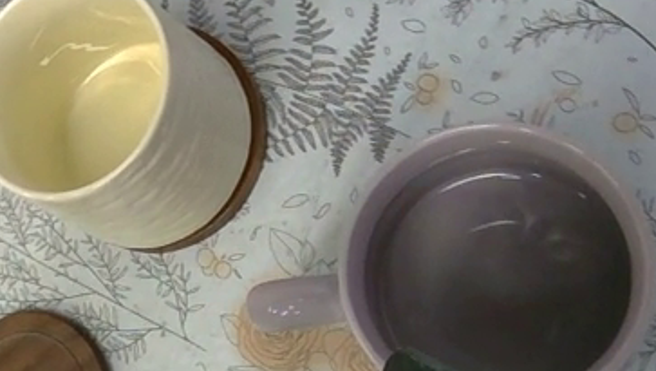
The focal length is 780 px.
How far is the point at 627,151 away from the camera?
0.344 m

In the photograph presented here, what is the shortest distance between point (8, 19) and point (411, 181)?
170 mm

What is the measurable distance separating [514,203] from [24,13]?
208mm

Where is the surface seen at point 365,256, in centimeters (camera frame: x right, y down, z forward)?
(1.2, 2.4, 27.1)

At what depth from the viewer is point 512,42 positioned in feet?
1.181

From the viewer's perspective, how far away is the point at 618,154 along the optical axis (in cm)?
34.4

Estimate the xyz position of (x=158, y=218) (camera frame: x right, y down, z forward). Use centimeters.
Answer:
(-7.1, 1.3, 31.9)

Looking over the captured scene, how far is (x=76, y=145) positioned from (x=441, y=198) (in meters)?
0.168

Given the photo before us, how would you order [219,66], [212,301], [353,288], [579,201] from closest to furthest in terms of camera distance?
[353,288] → [579,201] → [219,66] → [212,301]

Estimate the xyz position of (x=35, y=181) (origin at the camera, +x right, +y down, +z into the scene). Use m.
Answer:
(-0.123, -0.003, 0.315)

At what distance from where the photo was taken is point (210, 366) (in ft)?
1.169

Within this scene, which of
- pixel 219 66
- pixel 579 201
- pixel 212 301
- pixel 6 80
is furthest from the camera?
pixel 212 301

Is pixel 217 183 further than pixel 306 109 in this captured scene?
No

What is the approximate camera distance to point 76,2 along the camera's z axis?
311 millimetres

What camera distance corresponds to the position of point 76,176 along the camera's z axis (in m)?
0.359

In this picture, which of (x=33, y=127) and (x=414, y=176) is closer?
(x=414, y=176)

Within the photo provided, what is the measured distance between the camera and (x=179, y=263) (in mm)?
368

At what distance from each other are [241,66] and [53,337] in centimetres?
16.0

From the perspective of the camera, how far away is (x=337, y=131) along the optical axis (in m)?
0.366

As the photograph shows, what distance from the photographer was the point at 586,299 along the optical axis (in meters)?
0.320

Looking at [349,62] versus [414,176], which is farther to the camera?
[349,62]

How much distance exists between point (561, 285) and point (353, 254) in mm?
100

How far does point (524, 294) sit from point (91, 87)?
0.215 m
